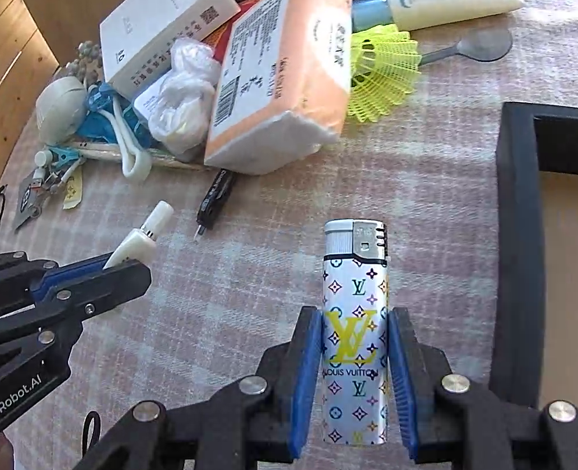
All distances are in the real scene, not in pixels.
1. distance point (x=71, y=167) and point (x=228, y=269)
~22 cm
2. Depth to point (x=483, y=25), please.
~20 cm
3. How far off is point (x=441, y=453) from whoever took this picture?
~6 cm
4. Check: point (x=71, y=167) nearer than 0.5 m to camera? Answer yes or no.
yes
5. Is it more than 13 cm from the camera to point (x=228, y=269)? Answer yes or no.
yes
